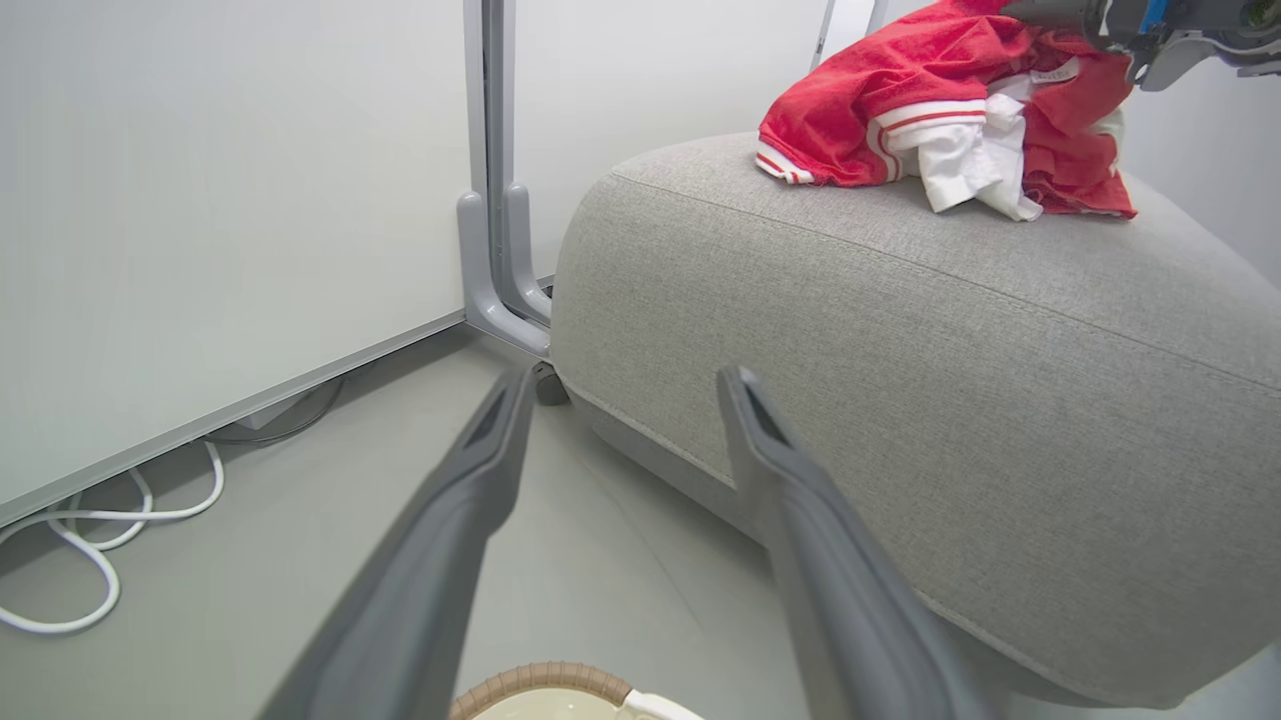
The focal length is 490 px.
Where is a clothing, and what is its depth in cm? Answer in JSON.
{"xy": [901, 111], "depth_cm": 31.4}
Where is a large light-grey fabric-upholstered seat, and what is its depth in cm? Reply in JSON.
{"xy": [1021, 371], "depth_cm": 26.5}
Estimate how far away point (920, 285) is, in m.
0.29
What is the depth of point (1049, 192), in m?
0.33
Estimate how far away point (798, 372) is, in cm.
33.8
